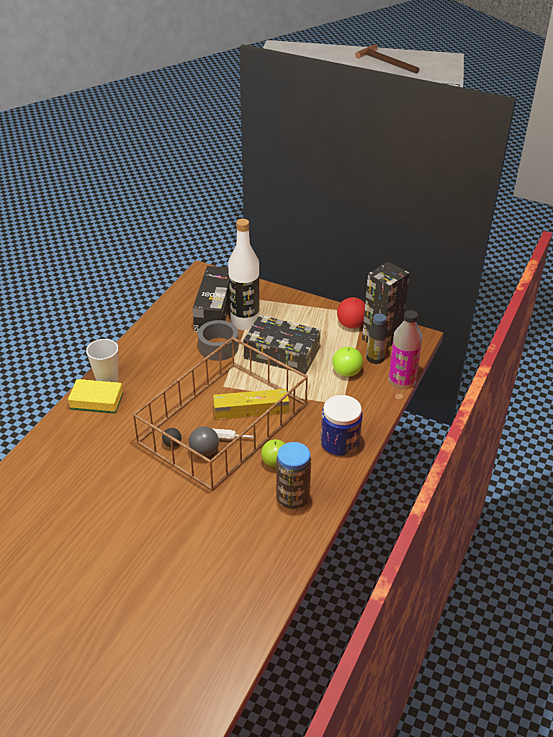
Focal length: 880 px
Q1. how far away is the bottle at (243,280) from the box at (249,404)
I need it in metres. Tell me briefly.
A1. Estimated: 0.34 meters.

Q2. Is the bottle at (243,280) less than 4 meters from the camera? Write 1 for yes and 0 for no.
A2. 1

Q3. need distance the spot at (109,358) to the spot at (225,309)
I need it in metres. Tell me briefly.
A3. Just about 0.37 meters.

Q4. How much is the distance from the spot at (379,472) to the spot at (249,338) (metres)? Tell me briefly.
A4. Around 0.81 meters, point to point.

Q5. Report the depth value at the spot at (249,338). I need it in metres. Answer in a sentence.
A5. I'd say 2.14 meters.

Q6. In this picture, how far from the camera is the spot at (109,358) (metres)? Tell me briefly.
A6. Maybe 2.03 meters.

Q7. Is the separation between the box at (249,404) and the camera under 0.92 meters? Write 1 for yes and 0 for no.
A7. 0

